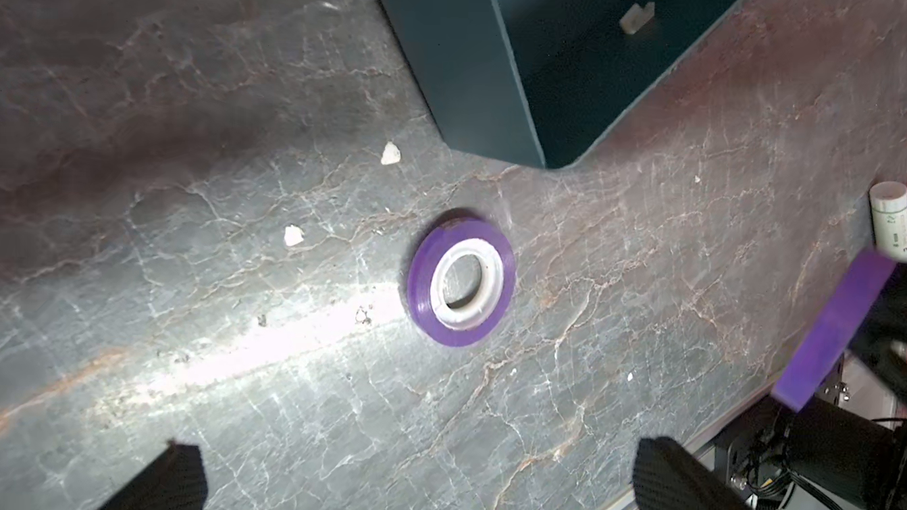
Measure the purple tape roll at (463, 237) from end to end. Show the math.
Physical size: about 5.3 cm
Edge pixels: (433, 337), (489, 224)
Apparent size = sqrt((489 - 433)^2 + (337 - 224)^2) = 126 px
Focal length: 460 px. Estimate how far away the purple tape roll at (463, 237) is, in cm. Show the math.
Depth = focal length * physical size / apparent size = 460 * 5.3 / 126 = 19.3 cm
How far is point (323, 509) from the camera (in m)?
0.193
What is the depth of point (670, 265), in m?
0.293
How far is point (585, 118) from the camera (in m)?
0.155
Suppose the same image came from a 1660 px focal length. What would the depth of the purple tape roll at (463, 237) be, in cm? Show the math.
Depth = focal length * physical size / apparent size = 1660 * 5.3 / 126 = 69.8 cm
